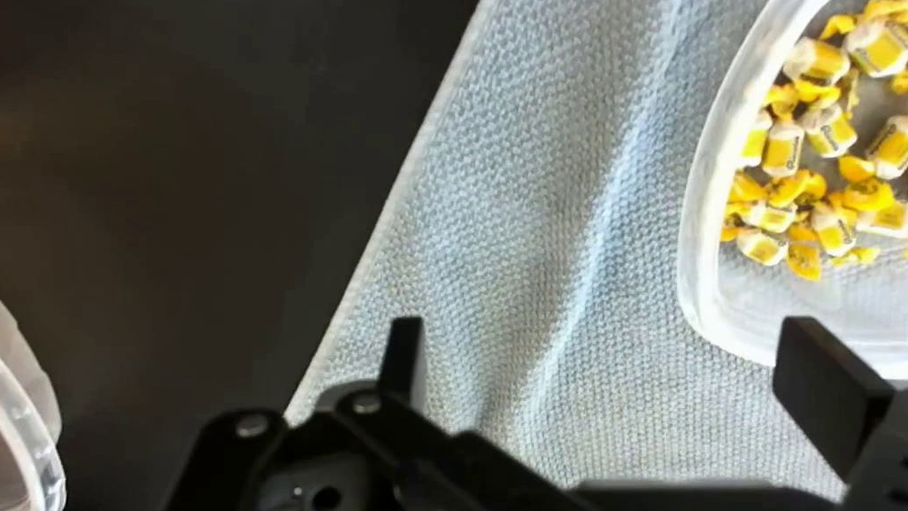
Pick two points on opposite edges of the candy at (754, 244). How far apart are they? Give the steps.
Physical size ≈ 2.5 cm
Endpoints: (735, 238), (785, 255)
Size in pixels = √((785 - 735)² + (255 - 238)²) = 53 px
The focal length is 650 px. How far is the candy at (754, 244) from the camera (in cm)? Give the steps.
Distance = focal length · physical size / size in pixels = 650 · 2.5 / 53 = 30.7 cm
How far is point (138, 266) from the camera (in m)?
0.306
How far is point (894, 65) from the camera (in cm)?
24.8
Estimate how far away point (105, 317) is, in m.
0.321
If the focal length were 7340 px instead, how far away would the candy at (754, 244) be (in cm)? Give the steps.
Distance = focal length · physical size / size in pixels = 7340 · 2.5 / 53 = 346.2 cm
